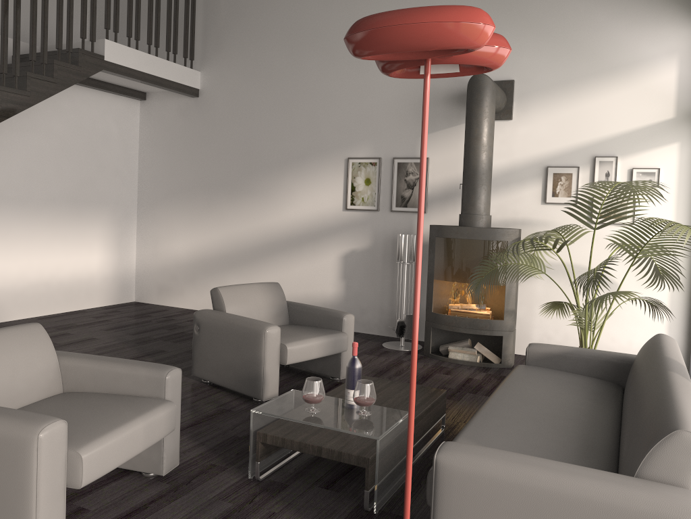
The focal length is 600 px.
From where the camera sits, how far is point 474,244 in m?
5.31

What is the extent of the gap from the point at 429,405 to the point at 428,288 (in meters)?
2.28

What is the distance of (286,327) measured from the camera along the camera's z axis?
15.4ft

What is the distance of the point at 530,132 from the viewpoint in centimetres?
578

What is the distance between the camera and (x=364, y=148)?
655cm

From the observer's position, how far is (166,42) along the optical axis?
7011mm

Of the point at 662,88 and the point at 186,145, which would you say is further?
the point at 186,145

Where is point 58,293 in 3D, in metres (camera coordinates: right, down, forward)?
(-3.35, 0.67, 6.98)

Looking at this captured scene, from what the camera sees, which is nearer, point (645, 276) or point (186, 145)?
point (645, 276)

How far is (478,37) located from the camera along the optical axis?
129 cm

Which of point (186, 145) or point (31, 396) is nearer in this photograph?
point (31, 396)

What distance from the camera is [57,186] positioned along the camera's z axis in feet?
22.6

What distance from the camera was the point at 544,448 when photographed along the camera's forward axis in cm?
242

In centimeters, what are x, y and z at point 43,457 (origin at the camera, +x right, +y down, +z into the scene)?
(-106, 78, 210)

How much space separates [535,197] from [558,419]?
11.0ft

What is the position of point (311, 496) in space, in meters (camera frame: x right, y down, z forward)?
(-0.16, 1.21, 2.79)

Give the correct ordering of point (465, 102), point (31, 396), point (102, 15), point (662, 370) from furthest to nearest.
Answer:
point (102, 15) → point (465, 102) → point (31, 396) → point (662, 370)

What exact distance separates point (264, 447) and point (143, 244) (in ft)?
18.4

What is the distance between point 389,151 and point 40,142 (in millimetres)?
3878

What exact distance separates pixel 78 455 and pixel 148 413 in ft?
1.42

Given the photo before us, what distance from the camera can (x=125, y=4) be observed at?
8.03 m

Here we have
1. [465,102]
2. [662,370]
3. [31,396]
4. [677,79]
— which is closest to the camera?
[662,370]

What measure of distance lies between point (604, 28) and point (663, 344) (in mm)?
3509
